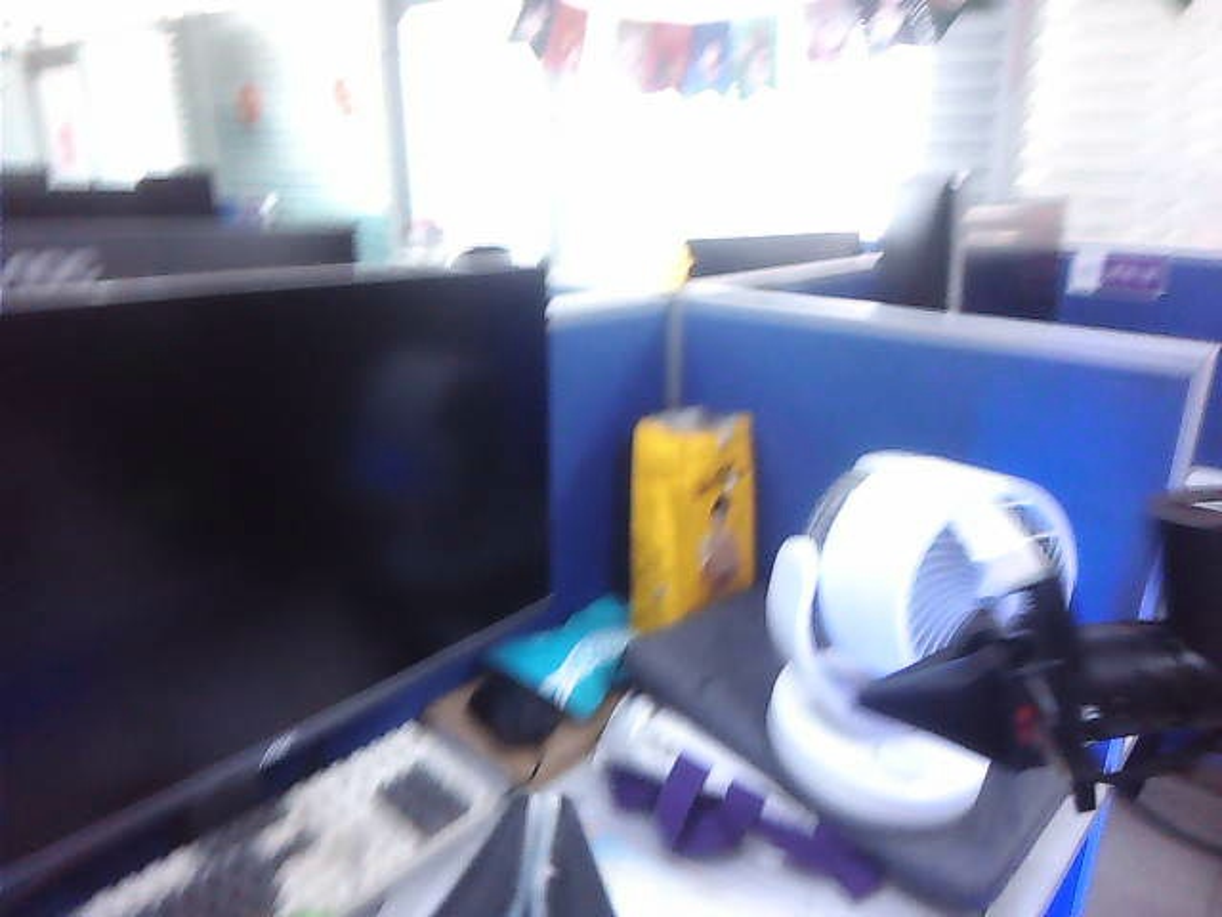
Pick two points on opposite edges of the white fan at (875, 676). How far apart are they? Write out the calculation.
Real span ≈ 33.0 cm
Edge pixels: (818, 802), (973, 466)
Apparent span = √((973 − 818)² + (802 − 466)²) = 370 px
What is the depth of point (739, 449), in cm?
107.9
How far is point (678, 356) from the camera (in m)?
1.165
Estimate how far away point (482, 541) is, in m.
0.795
